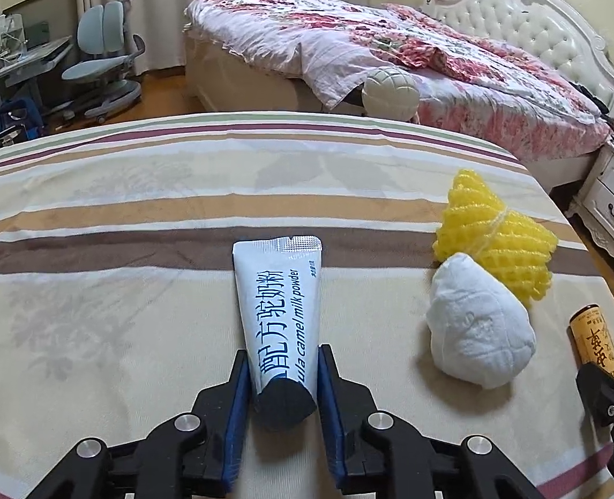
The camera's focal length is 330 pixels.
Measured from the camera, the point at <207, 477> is 5.7 cm away.
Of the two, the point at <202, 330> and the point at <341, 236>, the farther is the point at <341, 236>.
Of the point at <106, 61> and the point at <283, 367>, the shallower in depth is the point at <283, 367>.
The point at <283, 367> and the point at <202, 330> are 4.9 cm apart.
